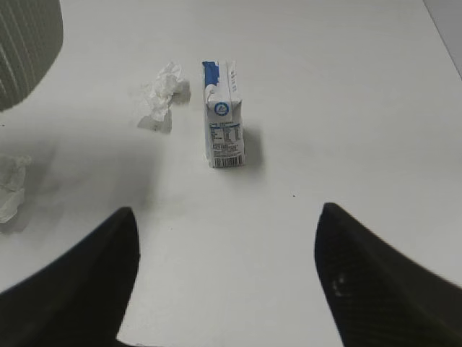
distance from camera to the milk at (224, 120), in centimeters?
Looks like 32.0 cm.

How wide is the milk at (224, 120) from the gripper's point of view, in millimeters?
Roughly 33 mm.

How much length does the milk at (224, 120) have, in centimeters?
close to 10.9 cm

